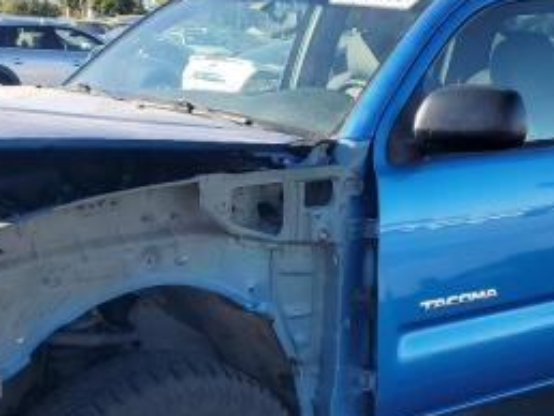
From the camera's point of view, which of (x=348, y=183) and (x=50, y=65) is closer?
(x=348, y=183)

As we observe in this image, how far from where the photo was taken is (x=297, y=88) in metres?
3.51

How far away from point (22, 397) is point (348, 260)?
983 mm

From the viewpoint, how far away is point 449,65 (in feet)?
11.4

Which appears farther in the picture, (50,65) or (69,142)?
(50,65)

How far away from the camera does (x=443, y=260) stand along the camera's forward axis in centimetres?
322

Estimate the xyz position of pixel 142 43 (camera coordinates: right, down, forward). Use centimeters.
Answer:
(-53, -65, 426)

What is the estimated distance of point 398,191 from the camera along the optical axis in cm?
312

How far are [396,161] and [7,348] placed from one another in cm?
126

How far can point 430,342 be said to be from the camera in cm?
325

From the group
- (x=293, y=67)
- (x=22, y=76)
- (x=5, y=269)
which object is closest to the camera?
(x=5, y=269)

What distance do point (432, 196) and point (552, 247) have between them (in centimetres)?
60

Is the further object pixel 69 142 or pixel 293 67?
pixel 293 67

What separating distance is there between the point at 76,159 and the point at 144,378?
618mm

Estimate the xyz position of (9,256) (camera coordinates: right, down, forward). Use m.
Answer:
(-0.62, 0.11, 2.50)

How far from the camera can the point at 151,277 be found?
2753 millimetres

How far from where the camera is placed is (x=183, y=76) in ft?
12.7

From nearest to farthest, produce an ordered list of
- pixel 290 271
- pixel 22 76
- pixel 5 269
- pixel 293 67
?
1. pixel 5 269
2. pixel 290 271
3. pixel 293 67
4. pixel 22 76

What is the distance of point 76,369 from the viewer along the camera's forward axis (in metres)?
2.89

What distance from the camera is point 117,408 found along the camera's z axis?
2.62 m

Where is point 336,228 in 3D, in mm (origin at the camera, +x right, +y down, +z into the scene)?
(169, 58, 3056)

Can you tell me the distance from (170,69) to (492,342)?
60.4 inches

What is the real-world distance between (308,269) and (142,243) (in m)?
0.55
